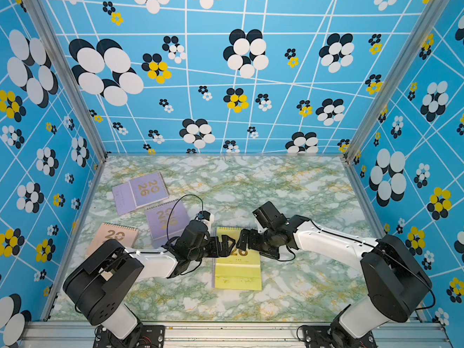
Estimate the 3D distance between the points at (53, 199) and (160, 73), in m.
0.59
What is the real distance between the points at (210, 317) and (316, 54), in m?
0.94
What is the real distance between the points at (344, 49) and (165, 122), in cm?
72.9
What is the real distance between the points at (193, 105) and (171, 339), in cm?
83.9
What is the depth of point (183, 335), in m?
0.77
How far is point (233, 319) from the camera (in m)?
0.79
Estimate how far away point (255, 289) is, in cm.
83.7
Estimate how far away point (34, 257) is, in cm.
80.9
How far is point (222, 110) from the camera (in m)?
1.09
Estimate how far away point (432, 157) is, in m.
0.79
